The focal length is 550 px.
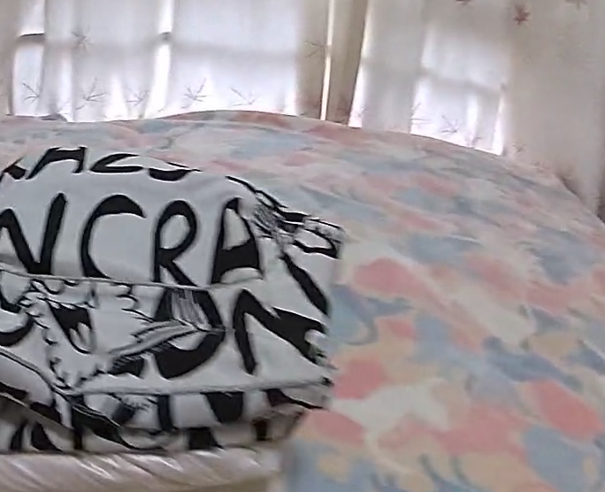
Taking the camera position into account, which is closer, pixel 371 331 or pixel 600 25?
pixel 371 331

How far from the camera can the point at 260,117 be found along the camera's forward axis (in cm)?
117.7

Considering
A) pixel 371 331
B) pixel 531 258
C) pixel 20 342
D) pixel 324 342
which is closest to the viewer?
pixel 20 342

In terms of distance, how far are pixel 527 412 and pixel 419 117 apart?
0.930 metres

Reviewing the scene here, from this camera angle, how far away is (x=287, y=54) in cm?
119.9

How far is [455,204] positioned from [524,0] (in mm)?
624

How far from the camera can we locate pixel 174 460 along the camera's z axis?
1.070ft

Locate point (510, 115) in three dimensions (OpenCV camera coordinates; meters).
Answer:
(0.544, -0.352, 1.323)

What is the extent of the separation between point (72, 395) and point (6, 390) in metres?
0.043

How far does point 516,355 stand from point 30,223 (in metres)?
0.546

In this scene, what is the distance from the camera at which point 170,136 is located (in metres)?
1.051

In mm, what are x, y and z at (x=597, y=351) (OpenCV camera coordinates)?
(405, 120, 655)

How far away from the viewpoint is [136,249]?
0.403 meters

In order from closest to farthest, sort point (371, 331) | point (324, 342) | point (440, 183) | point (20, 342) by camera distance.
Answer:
point (20, 342)
point (324, 342)
point (371, 331)
point (440, 183)

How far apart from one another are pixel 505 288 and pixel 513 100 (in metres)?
0.754

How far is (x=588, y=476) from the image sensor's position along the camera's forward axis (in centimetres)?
47.8

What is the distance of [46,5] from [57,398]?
1.055 meters

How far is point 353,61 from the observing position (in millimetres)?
1225

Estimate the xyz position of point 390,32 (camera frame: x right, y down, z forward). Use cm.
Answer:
(21.7, -49.9, 119.5)

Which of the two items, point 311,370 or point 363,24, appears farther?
point 363,24

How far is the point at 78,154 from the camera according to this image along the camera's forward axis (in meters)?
0.470

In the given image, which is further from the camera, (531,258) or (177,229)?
(531,258)

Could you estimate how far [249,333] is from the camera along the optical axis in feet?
1.182
